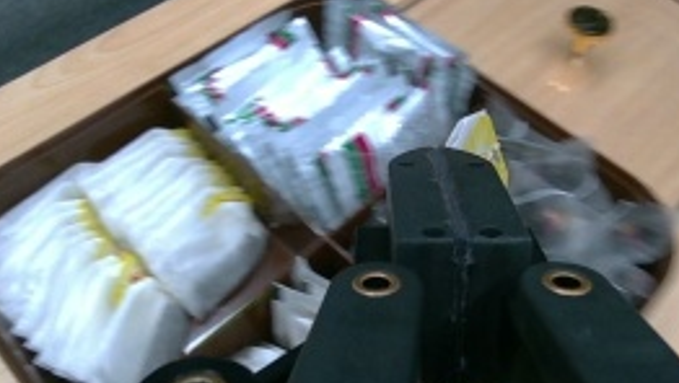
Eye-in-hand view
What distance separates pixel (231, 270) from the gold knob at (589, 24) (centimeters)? 28.4 centimetres
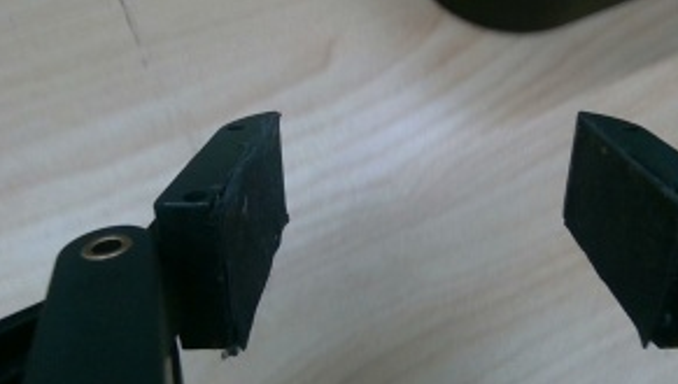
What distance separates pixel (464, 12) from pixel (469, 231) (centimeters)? 9.4 centimetres
